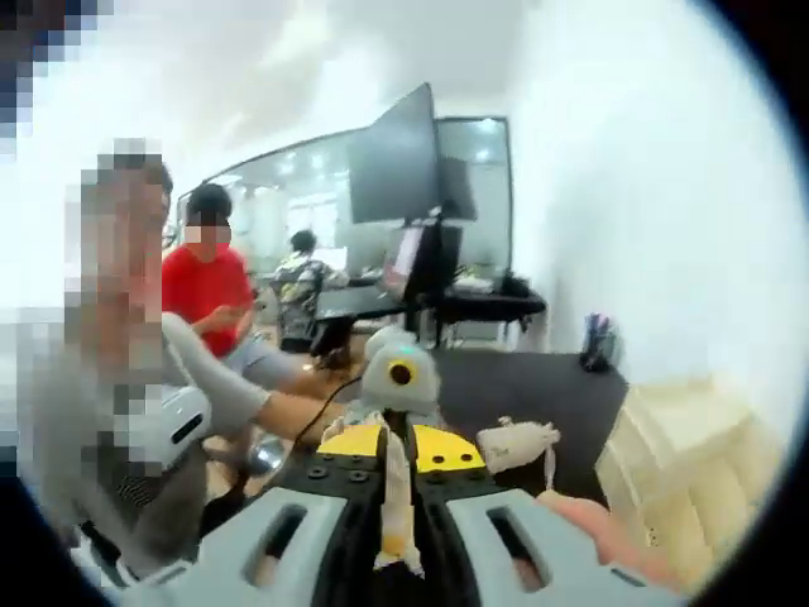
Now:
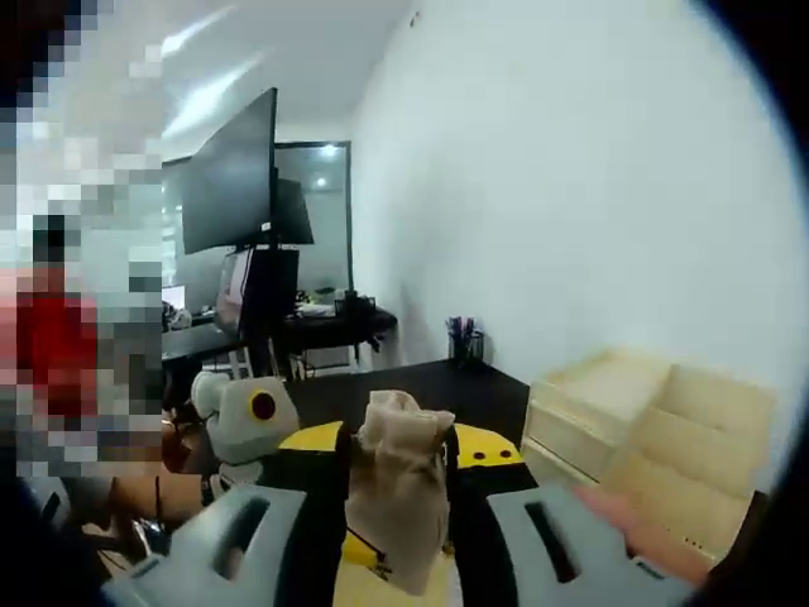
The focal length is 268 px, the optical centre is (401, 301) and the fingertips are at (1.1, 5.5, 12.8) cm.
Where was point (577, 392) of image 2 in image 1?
[657, 412]
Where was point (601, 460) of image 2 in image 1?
[649, 485]
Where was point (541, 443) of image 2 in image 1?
[619, 452]
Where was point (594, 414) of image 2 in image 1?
[661, 438]
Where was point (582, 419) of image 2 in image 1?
[653, 440]
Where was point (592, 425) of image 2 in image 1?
[656, 447]
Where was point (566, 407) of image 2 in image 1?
[645, 425]
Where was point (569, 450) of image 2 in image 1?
[635, 466]
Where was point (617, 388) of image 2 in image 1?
[692, 420]
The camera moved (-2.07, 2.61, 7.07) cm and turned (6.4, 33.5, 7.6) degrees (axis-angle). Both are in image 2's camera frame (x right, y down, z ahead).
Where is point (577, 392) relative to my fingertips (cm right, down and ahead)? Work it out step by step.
Match in image 1: (657, 412)
Lens distortion: too large to triangulate
Depth by eye ≈ 22.9 cm
Right of the camera ≈ 18.8 cm
Down from the camera ≈ 9.7 cm
Offset = (right, down, depth) − fingertips = (18.8, 9.7, 22.9) − (1.1, 5.5, 12.8) = (17.7, 4.2, 10.1) cm
Is that point where the fingertips would close? no
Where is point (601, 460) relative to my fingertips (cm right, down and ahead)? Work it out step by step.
Match in image 1: (649, 485)
Lens distortion: too large to triangulate
Depth by eye ≈ 17.4 cm
Right of the camera ≈ 19.9 cm
Down from the camera ≈ 15.9 cm
Offset = (right, down, depth) − fingertips = (19.9, 15.9, 17.4) − (1.1, 5.5, 12.8) = (18.8, 10.4, 4.6) cm
Is that point where the fingertips would close? no
